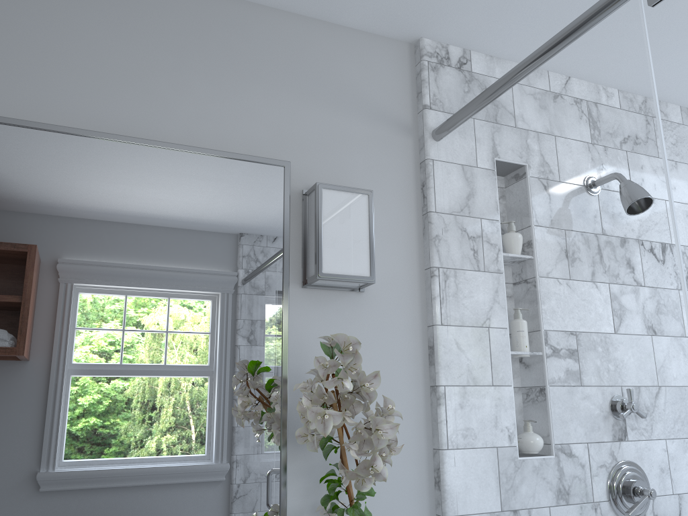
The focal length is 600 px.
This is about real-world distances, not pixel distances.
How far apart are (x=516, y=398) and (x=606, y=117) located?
260 cm

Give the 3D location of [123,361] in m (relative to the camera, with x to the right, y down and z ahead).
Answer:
(-0.48, 0.22, 1.30)

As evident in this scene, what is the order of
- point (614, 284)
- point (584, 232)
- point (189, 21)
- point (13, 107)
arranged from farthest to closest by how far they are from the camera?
1. point (584, 232)
2. point (614, 284)
3. point (189, 21)
4. point (13, 107)

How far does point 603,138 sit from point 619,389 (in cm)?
223

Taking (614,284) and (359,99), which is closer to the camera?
(359,99)

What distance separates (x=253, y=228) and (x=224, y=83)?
1.33 feet

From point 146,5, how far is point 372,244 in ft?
2.78

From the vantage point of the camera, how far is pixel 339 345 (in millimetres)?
1102

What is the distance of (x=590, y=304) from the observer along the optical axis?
4537mm

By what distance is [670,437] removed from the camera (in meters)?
3.82

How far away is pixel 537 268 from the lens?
485 centimetres

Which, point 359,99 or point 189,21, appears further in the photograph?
point 359,99

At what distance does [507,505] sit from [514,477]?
19 cm

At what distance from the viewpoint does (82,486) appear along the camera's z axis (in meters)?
1.21

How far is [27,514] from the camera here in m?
1.16

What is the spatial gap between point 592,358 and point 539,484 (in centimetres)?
100

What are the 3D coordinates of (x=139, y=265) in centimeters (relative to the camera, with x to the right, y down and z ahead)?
(-47, 2, 136)

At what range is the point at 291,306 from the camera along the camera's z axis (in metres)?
1.51

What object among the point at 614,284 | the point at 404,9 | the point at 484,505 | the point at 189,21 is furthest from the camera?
the point at 614,284

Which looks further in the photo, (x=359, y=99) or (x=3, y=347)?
(x=359, y=99)

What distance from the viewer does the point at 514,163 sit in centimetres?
538

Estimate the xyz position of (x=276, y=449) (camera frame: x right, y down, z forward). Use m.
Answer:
(-0.16, 0.44, 1.39)

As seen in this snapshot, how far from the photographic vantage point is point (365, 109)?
1.74 metres
